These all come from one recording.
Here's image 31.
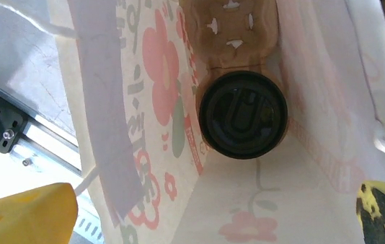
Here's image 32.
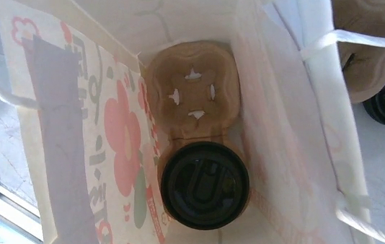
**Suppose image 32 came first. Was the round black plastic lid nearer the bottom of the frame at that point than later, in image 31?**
Yes.

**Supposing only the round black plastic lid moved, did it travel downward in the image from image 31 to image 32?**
Yes.

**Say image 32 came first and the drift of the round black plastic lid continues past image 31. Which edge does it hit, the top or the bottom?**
The top.

